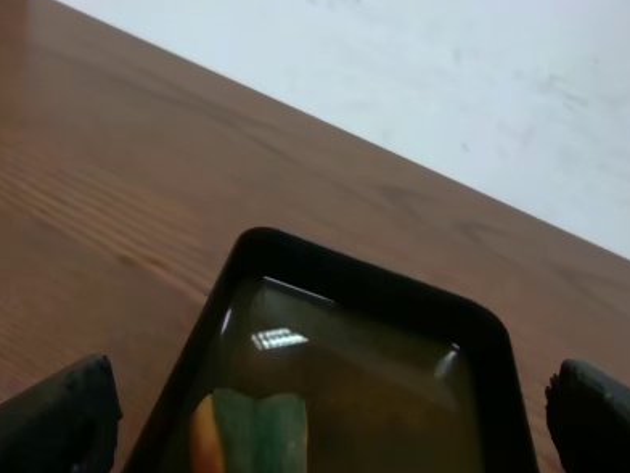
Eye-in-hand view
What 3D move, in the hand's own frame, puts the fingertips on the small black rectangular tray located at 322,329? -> 0.7 cm to the left; 15.5 cm down; 20.1 cm forward
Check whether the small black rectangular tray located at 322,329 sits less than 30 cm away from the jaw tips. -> yes
